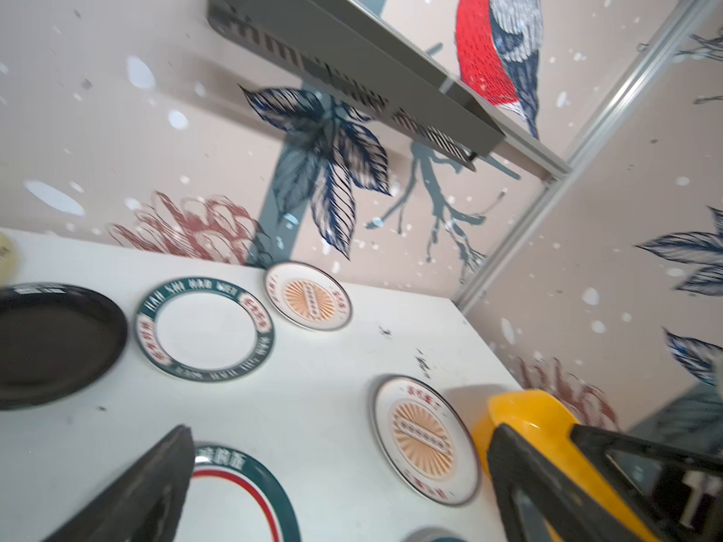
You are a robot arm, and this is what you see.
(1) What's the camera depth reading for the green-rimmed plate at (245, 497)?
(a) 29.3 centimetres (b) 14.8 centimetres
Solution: a
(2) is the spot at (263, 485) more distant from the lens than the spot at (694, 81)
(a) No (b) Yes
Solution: a
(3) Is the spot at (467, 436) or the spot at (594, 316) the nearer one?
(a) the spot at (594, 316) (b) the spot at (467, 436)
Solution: b
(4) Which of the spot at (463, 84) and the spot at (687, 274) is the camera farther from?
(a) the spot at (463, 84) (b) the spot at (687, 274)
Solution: b
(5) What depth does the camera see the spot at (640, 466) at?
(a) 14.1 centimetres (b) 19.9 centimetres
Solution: b
